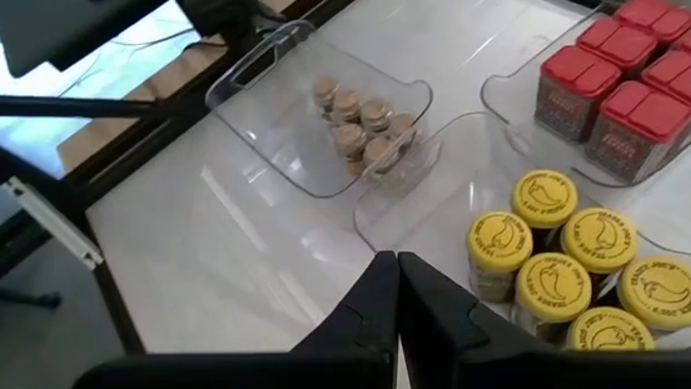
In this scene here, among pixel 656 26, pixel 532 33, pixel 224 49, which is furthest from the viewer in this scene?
pixel 224 49

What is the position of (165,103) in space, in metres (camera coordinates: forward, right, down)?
(0.623, -0.270, -0.138)

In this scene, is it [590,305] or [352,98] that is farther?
[352,98]

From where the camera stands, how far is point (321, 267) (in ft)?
1.548

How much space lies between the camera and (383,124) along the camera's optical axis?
47.3cm

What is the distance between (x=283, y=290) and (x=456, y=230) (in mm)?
208

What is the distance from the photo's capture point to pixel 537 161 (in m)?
0.458

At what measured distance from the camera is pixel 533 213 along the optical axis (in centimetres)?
31.3

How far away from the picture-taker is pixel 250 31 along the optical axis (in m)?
0.639

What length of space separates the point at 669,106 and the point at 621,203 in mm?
105

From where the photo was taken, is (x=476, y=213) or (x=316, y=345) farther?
(x=476, y=213)

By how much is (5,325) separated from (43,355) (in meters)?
0.282

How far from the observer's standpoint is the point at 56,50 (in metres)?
0.820

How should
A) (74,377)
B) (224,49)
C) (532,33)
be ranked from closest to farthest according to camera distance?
(532,33)
(224,49)
(74,377)

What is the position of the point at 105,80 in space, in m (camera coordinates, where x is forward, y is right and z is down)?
(0.815, -0.470, -0.224)

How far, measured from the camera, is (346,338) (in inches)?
2.42

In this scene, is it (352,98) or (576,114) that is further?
(352,98)

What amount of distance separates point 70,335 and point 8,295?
37.8cm

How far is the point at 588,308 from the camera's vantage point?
0.281 meters

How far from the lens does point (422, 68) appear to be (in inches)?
22.81

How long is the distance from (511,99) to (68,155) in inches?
27.39

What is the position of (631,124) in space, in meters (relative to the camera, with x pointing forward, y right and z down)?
(0.358, 0.261, -0.064)

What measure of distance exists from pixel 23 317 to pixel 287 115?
171.0 cm
